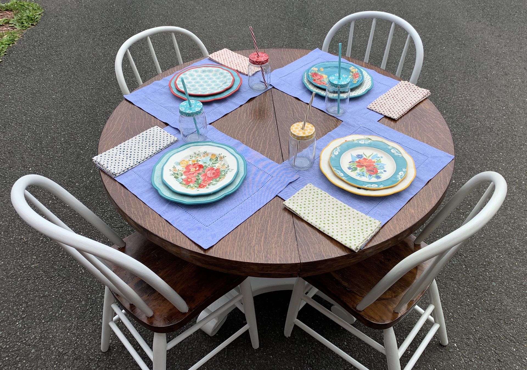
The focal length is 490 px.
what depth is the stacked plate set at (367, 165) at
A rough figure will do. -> 147 cm
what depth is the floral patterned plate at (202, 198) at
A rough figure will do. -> 138 cm
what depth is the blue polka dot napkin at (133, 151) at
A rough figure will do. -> 154 cm
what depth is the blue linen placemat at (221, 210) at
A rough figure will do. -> 137 cm
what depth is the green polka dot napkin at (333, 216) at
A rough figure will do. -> 135 cm
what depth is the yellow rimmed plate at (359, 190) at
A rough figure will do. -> 141 cm
